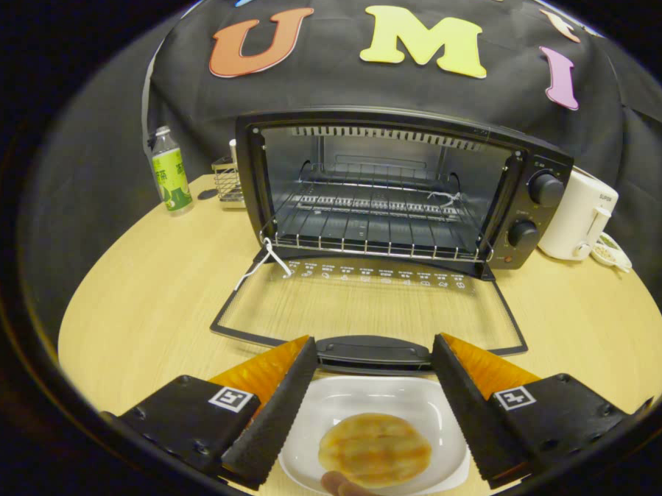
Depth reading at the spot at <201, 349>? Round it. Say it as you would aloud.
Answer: nineteen centimetres
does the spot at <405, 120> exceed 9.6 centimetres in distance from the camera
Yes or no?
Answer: yes
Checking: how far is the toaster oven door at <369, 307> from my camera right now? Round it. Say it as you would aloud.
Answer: twenty-three centimetres
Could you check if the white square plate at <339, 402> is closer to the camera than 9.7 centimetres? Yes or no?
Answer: no
